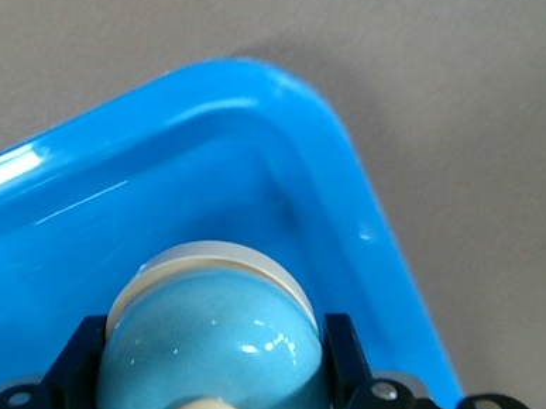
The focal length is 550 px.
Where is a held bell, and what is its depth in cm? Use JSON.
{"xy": [213, 340], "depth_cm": 11.7}
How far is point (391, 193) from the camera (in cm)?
18.8
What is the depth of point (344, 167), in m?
0.15
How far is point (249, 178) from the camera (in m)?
0.18
